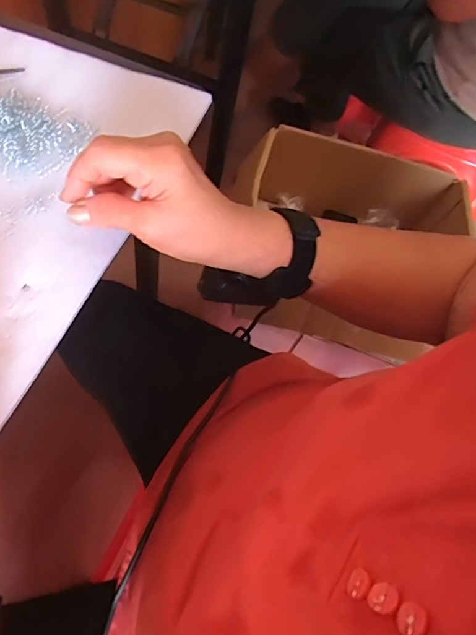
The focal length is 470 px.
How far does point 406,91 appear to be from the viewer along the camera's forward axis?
876mm

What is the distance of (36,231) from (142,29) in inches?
39.10

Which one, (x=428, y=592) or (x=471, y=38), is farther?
(x=471, y=38)

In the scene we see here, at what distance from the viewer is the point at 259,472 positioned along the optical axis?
0.953ft

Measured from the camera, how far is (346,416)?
10.71 inches

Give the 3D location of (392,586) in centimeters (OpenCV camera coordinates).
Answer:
(6.0, 10.9, 21.4)

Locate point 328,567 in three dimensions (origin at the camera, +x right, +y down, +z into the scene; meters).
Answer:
(0.038, 0.111, 0.228)

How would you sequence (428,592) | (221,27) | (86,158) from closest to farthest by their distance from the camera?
1. (428,592)
2. (86,158)
3. (221,27)

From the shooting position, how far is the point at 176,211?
0.290m

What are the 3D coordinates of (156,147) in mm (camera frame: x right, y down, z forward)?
(-52, -107, 280)

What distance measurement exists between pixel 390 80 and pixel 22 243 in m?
0.789

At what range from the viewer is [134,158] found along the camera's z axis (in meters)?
0.275

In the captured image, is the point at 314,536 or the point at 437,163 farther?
the point at 437,163

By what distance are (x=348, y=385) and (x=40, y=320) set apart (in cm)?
21.2

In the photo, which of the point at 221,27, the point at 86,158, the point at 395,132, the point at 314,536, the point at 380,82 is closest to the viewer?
the point at 314,536

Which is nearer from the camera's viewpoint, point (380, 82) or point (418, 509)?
point (418, 509)

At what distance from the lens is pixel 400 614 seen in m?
0.206

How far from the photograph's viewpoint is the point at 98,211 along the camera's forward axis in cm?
30.3

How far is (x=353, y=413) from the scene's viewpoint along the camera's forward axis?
271 millimetres

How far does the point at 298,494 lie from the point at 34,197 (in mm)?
290

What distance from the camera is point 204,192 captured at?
0.990 ft

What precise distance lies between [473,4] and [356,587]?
2.625 ft

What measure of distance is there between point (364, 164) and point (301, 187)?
0.304 ft
